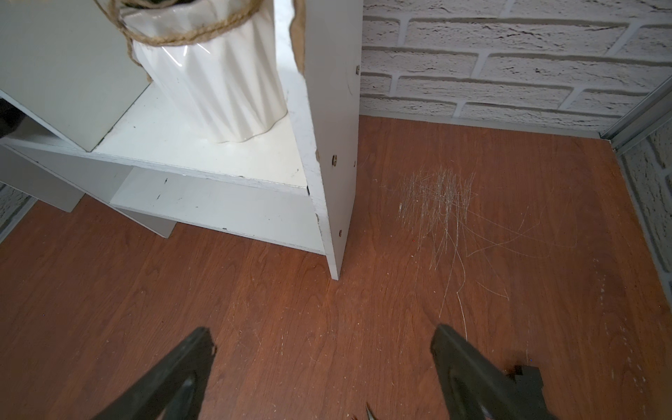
**Question:** Relative to the gripper's current aim, how far over and up or down is the twine sunflower pot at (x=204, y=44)?
Options: left 2.6 inches / down 4.1 inches | right 2.6 inches / down 4.1 inches | right 2.6 inches / up 4.1 inches | left 2.6 inches / up 4.1 inches
**Answer:** left 2.6 inches / up 4.1 inches

**Question:** how far forward along the tool axis is the twine sunflower pot relative to the finger tips
Options: 9.3 inches | 15.4 inches | 3.4 inches | 5.6 inches
**Answer:** 3.4 inches

